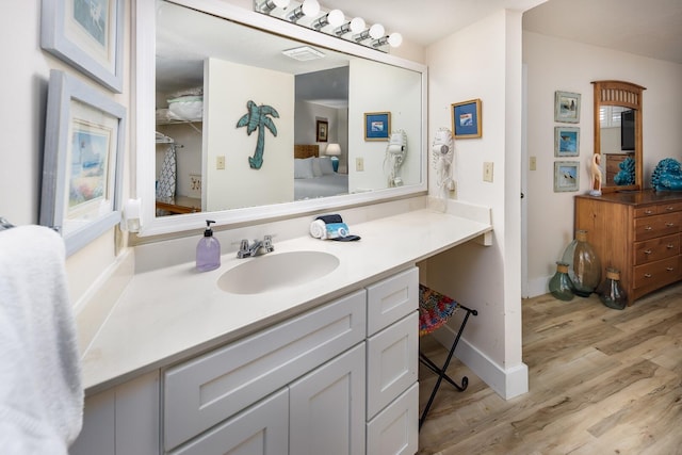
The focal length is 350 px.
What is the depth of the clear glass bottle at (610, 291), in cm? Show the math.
Edge pixels: (608, 268), (621, 309)
Actual size ≈ 34.7 cm
Size in pixels = √((621 - 608)² + (309 - 268)²) = 43 px
Depth = focal length × actual size / size in pixels = 350 × 34.7 / 43 = 282.4 cm
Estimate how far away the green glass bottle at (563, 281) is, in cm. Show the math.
Edge pixels: (557, 262), (565, 301)
Actual size ≈ 33.2 cm
Size in pixels = √((565 - 557)² + (301 - 262)²) = 40 px
Depth = focal length × actual size / size in pixels = 350 × 33.2 / 40 = 290.5 cm
